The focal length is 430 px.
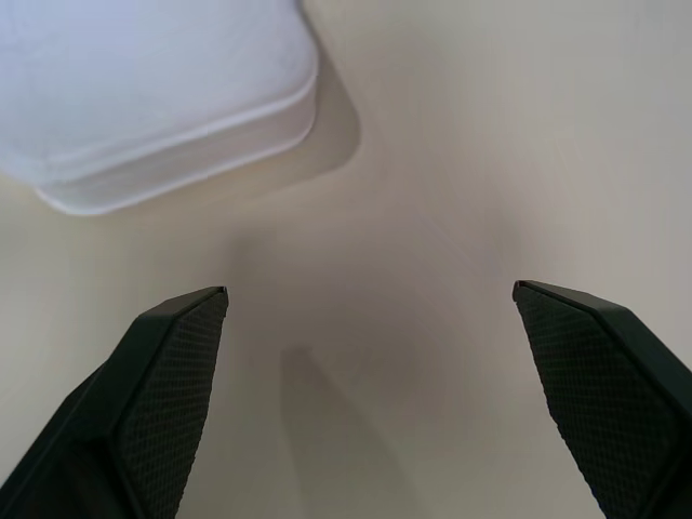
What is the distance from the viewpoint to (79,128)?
103 millimetres

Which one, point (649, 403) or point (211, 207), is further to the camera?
point (211, 207)

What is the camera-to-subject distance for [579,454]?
0.08 meters

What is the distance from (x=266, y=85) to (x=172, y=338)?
0.07m

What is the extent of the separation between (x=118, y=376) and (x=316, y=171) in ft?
0.29

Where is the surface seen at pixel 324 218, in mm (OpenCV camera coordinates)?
(-5, -12, 130)

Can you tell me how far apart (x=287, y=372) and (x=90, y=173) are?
0.233 ft

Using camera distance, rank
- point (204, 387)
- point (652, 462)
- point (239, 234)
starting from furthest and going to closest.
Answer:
point (239, 234) > point (204, 387) > point (652, 462)

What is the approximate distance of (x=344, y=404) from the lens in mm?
112

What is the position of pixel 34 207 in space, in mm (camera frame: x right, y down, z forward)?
(-84, -14, 116)

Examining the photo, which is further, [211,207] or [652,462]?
[211,207]

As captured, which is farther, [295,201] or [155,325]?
[295,201]

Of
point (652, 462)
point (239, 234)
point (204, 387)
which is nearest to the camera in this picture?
point (652, 462)

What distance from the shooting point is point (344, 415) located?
111mm

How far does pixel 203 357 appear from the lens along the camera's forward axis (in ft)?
0.28

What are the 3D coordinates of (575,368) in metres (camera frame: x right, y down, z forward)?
(0.042, 0.019, 0.076)

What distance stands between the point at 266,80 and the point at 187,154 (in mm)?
29

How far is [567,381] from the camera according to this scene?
7.9 cm

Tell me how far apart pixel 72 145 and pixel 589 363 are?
0.396ft

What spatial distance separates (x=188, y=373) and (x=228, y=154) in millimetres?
69

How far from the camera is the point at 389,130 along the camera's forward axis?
139 mm

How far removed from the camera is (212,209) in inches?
4.88

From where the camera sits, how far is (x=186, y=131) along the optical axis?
0.11m
